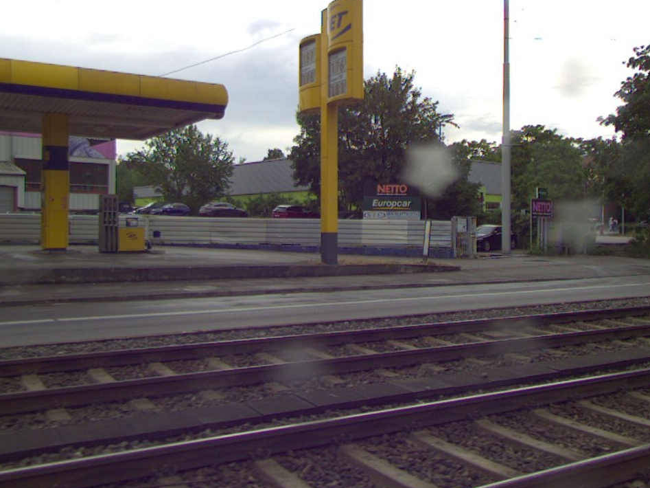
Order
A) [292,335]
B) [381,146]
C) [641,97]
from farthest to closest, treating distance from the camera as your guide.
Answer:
[381,146] > [641,97] > [292,335]

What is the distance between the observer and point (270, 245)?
30304mm

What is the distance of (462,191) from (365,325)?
36.9 m

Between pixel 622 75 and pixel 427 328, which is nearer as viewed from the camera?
pixel 427 328

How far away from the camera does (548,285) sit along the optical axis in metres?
18.8

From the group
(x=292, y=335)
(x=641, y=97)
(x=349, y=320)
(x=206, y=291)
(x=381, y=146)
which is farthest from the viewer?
(x=381, y=146)

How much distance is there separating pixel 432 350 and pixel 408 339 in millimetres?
1723

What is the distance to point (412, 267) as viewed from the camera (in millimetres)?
23104

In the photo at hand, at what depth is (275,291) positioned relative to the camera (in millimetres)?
17004

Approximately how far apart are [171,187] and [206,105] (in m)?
52.5

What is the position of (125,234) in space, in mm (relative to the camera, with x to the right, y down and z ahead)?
(-7130, -350, 23864)

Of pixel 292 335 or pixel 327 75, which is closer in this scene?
pixel 292 335

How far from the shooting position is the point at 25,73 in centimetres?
1827

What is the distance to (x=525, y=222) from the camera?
4329 cm

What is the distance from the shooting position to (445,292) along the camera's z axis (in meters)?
17.0

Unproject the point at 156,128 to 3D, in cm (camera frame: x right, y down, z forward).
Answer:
(-666, -438, 2629)

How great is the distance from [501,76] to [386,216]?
12.1 m

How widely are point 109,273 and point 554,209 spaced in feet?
101

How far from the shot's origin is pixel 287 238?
30.3 meters

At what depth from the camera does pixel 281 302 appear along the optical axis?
14589 millimetres

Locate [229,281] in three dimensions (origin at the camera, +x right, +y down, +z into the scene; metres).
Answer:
(-2.60, 0.98, 18.32)

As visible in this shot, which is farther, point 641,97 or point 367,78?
point 367,78

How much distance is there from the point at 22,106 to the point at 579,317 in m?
18.1
